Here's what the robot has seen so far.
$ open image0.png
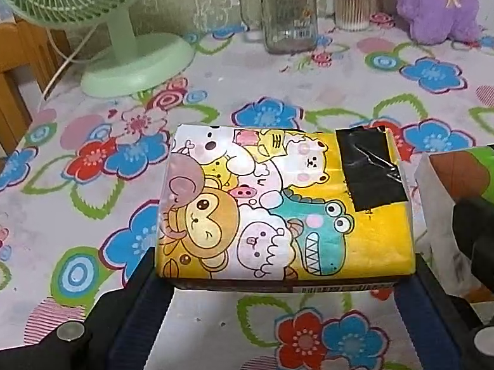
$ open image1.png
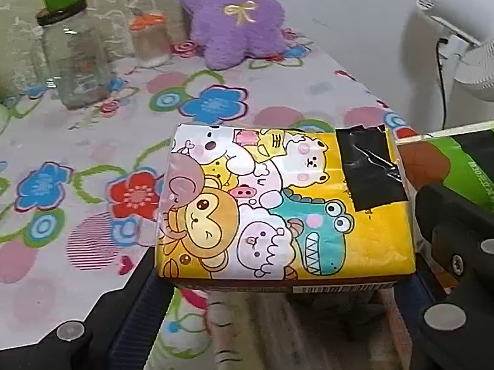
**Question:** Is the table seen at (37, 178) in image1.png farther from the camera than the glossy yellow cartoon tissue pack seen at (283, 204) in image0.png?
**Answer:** yes

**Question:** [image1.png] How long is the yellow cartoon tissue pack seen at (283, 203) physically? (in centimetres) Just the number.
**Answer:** 7.3

